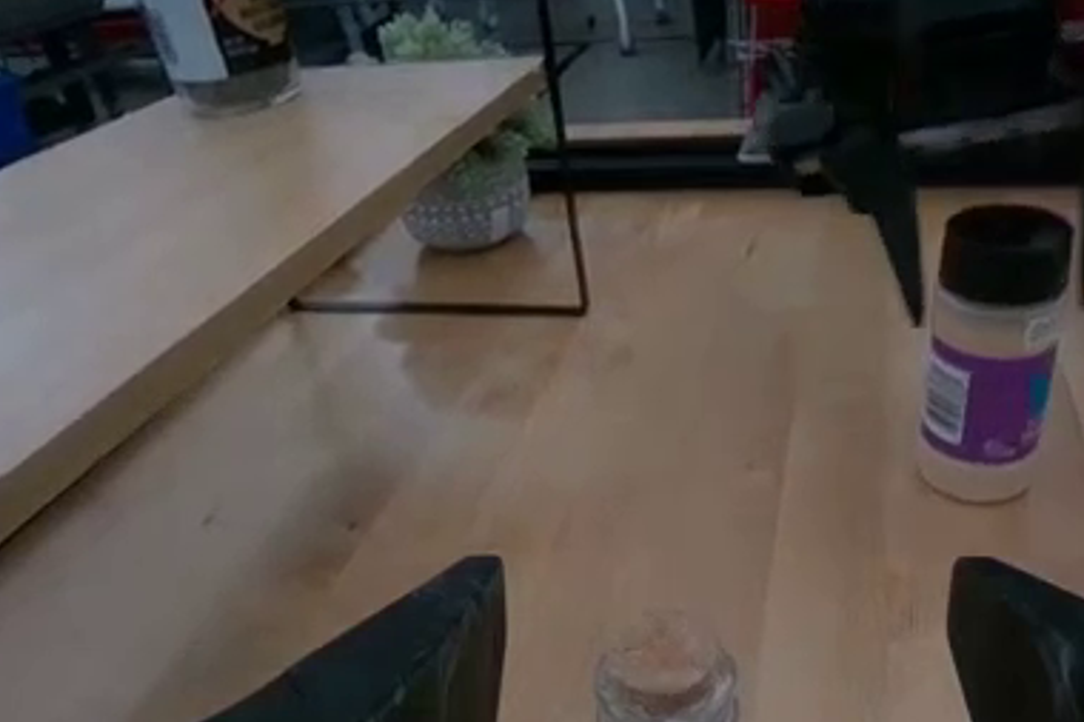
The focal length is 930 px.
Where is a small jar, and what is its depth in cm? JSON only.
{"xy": [1005, 255], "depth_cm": 32.6}
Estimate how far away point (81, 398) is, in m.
0.213
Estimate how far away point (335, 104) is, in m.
0.424
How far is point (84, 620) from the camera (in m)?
0.363
